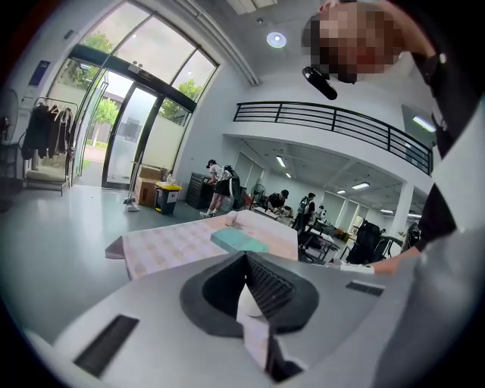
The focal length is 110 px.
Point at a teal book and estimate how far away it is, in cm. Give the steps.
Pixel: (236, 241)
Edges: (210, 238), (257, 240)
Size in pixels = √((257 - 210)² + (240 - 238)²) = 47 px
True size ≈ 23.0 cm
Distance from the camera = focal length · true size / size in pixels = 110 · 23.0 / 47 = 53.8 cm
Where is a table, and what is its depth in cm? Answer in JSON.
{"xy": [164, 246], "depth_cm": 36.9}
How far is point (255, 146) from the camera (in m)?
4.56
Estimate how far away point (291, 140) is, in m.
2.47
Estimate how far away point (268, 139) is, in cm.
284.8
